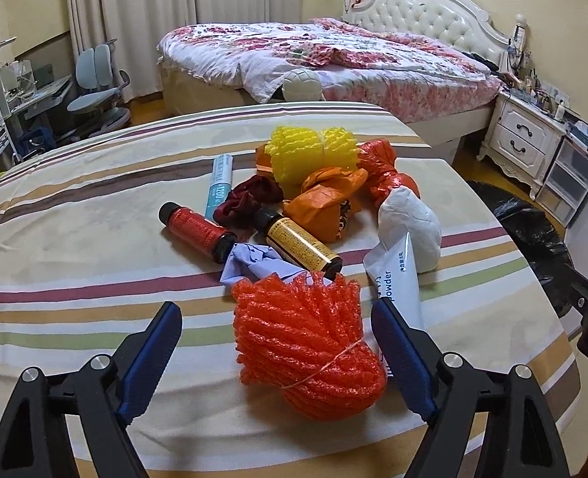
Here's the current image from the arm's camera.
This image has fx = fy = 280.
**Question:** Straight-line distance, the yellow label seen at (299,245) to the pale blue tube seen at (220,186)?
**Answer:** About 4 inches.

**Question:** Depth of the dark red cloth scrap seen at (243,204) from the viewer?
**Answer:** It's roughly 8 inches from the lens.

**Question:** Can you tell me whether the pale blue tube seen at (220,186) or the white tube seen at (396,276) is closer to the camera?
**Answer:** It's the white tube.

